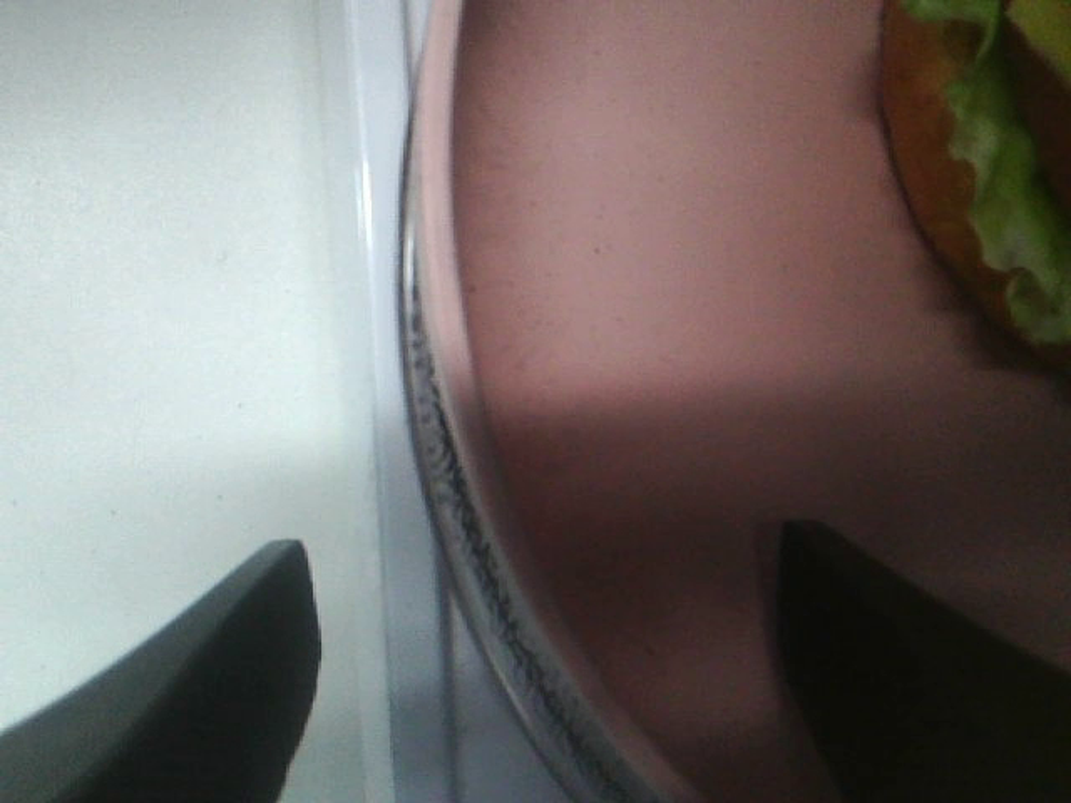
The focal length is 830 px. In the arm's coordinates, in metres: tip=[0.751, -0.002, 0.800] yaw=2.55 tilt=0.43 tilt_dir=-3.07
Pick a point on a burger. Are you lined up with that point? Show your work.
Burger: pixel (976, 71)
Going straight down, the gripper lands at: (537, 588)
Offset right in the image ≈ 0.052 m
Offset up in the image ≈ 0.073 m
Image right, in the arm's axes = (cos(yaw), sin(yaw)) = (cos(2.55), sin(2.55)) = (-0.830, 0.558)
Image up, in the arm's axes = (-sin(yaw), cos(yaw)) = (-0.558, -0.830)
Move = offset right · image right + offset up · image up = 0.052 · (-0.830, 0.558) + 0.073 · (-0.558, -0.830) = (-0.084, -0.032) m
New position = tip + move = (0.751, -0.002) + (-0.084, -0.032) = (0.667, -0.034) m
Distance to move = √((-0.084)² + (-0.032)²) = 0.090 m
Lined up (within 0.02 m)? 0.090 ≥ 0.02, so no
